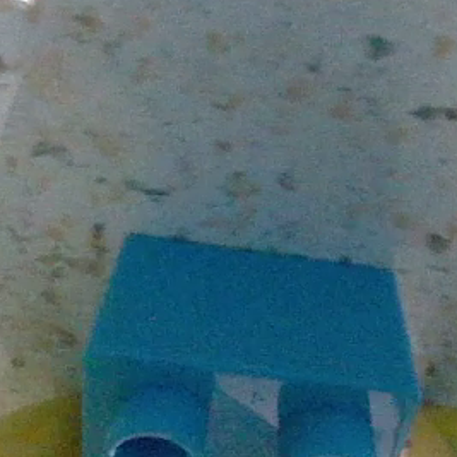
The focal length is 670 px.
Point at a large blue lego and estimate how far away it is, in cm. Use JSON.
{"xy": [252, 397], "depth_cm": 6.4}
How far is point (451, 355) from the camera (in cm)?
8.3
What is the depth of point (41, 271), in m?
0.080
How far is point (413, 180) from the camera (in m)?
0.071
